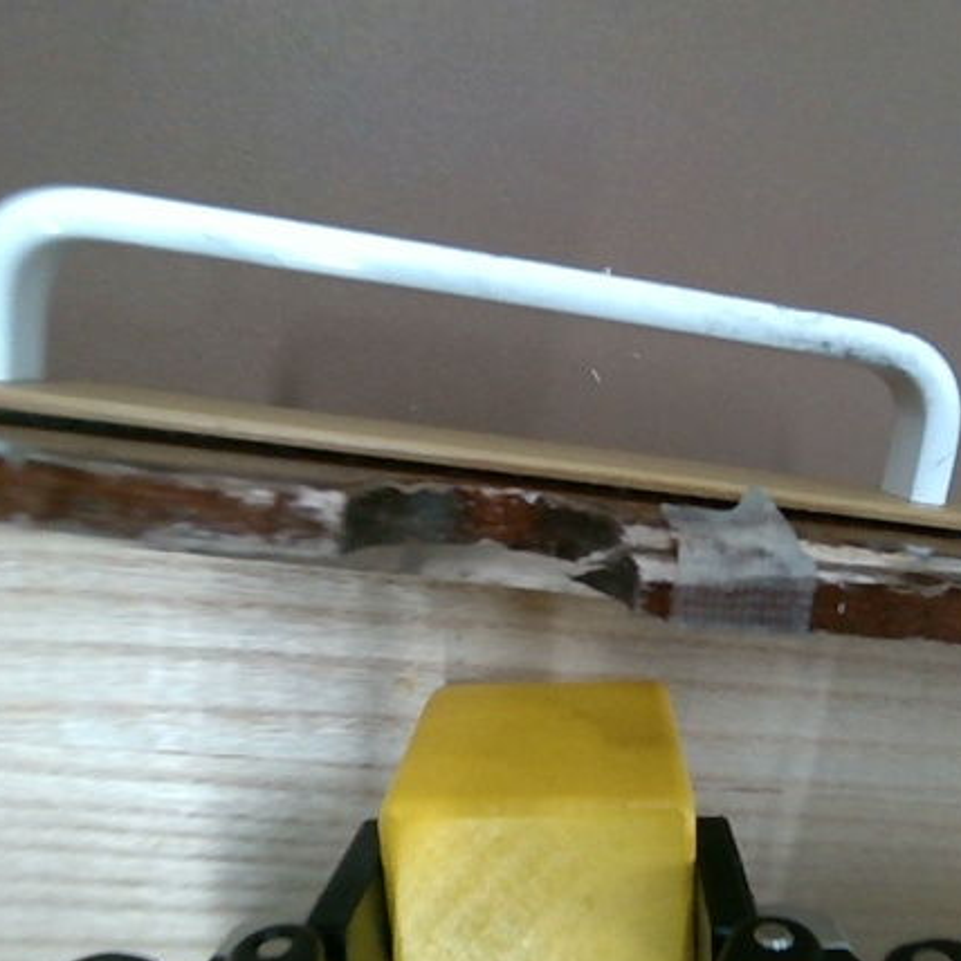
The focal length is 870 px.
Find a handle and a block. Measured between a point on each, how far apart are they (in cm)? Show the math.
Handle: at (463, 279), depth: about 13.7 cm
Block: at (535, 897), depth: about 13.1 cm
Gap across the image: about 9.6 cm
Depth gap = 13.7 - 13.1 = 0.6 cm
Straight-line distance = sqrt(gap across the image^2 + depth gap^2) = sqrt(9.6^2 + 0.6^2) = 9.6 cm
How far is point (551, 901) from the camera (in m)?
0.131
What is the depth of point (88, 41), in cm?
23.2
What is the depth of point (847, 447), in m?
0.302
